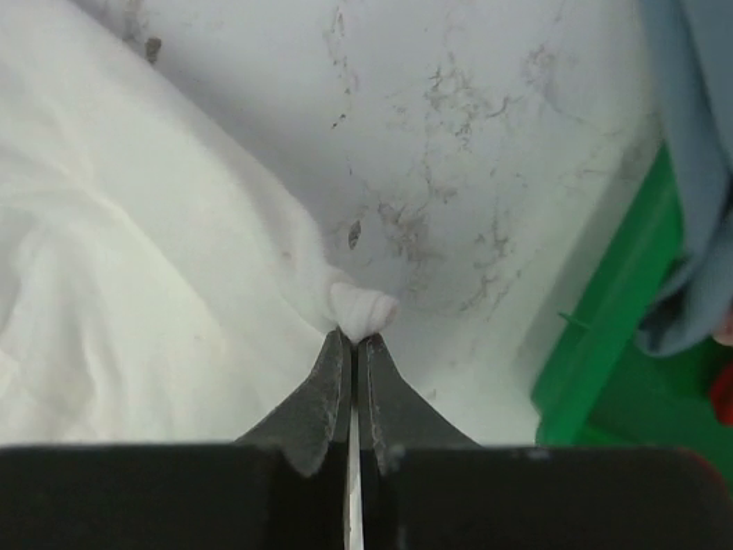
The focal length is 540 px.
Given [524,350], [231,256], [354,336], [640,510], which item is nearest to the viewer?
[640,510]

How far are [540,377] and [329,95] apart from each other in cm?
17.7

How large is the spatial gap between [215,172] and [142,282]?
75 mm

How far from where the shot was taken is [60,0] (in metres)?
0.234

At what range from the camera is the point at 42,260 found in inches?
10.09

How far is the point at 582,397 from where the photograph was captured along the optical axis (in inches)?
8.76

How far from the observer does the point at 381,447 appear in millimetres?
75

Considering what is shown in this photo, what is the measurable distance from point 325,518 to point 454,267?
0.229 m

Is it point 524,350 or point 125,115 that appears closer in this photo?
point 125,115

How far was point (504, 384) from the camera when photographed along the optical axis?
0.280 m

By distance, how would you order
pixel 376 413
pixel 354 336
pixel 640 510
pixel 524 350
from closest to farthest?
pixel 640 510 < pixel 376 413 < pixel 354 336 < pixel 524 350

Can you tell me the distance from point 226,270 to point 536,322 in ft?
0.511

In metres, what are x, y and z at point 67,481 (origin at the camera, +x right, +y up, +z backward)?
(-0.018, -0.013, -0.033)

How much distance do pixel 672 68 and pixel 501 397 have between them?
0.551ft

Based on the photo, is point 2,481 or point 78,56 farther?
point 78,56

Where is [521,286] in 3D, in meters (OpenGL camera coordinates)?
(0.078, -0.006, -0.275)

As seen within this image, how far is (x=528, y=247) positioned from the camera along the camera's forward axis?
0.274 meters

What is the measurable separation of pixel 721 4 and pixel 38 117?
0.920 ft

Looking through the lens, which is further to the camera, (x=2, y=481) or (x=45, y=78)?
(x=45, y=78)

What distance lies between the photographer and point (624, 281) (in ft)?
0.726

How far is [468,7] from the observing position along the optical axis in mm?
259

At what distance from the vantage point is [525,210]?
10.69 inches

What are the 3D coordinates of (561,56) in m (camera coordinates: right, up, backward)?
(0.096, 0.107, -0.265)
